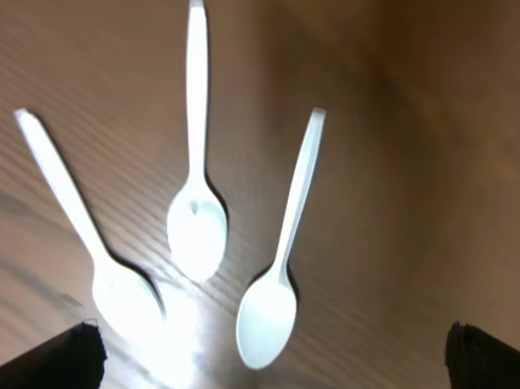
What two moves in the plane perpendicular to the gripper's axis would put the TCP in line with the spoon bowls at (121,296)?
Left by 0.098 m; down by 0.094 m.
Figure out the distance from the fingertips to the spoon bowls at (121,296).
About 0.192 m.
